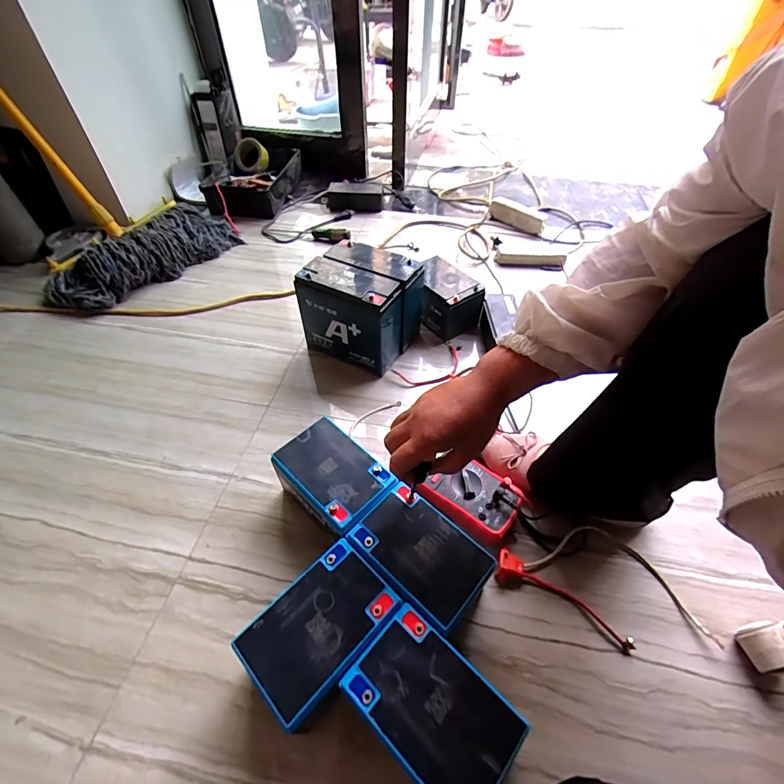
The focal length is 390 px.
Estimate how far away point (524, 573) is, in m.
0.50
